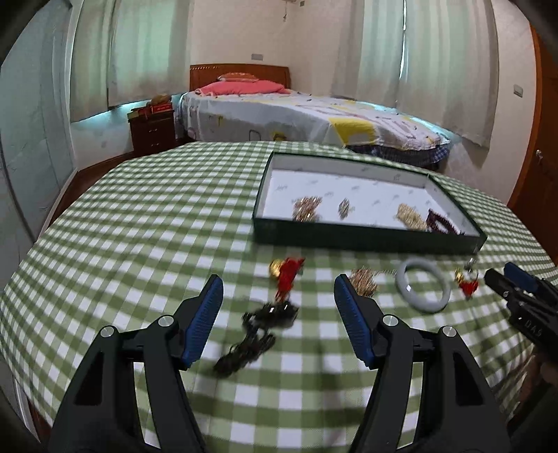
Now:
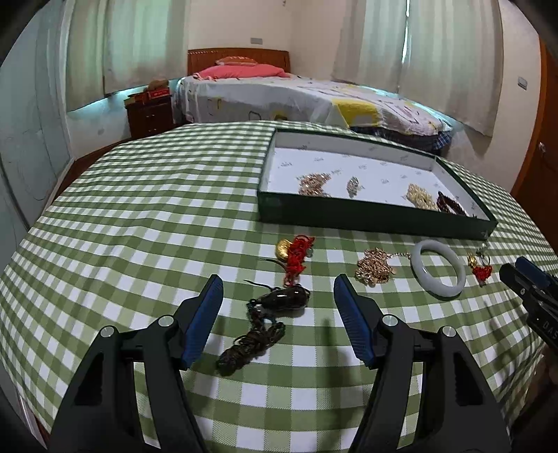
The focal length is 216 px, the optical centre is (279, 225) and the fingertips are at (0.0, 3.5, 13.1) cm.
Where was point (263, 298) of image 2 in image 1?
[257, 312]
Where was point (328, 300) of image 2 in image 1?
[315, 314]
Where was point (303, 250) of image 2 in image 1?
[293, 269]
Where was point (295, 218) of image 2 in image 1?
[288, 239]
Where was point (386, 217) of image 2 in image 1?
[374, 237]
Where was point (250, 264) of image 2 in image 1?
[246, 281]
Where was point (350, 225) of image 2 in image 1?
[339, 245]
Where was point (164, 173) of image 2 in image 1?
[168, 193]
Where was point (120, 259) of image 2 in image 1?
[128, 274]
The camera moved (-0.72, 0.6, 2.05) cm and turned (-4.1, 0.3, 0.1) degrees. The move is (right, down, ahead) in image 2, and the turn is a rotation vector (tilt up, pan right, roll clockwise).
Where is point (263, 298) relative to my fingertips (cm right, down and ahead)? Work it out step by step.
Match in image 1: (257, 312)
Lens distortion: small
Corrected for the turn = (257, 312) rotated by (4.1, -0.3, -0.1) degrees = (257, 295)
Shift in x = 257 - 263 = -6 px, too small to triangulate
Depth by eye ≈ 13.9 cm
Right of the camera ≈ -1.1 cm
Down from the camera ≈ 4.9 cm
Offset = (right, down, depth) - fingertips = (-1.1, 4.9, 13.9) - (0.0, 3.5, 13.1) = (-1.1, 1.4, 0.8) cm
Between the fingers? maybe
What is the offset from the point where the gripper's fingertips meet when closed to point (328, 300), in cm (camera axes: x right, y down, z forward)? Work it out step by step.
Match in image 1: (315, 314)
Lens distortion: small
Corrected for the turn = (315, 314) rotated by (4.1, -0.3, -0.1) degrees = (313, 296)
Shift in x = 313 - 328 = -15 px
Pixels from centre = 313 - 279 = 34 px
Depth = (focal length × move right - pixels from centre × move ahead) / shift = (216 × (-0.72) - 34 × 2.05) / (-15) = (-155.52 - 69.7) / (-15) = -225.22 / (-15) = 15.0 cm
Right of the camera ≈ 3.7 cm
Down from the camera ≈ 5.6 cm
Offset = (right, down, depth) - fingertips = (3.7, 5.6, 15.0) - (0.0, 3.5, 13.1) = (3.7, 2.1, 1.9) cm
Between the fingers? no
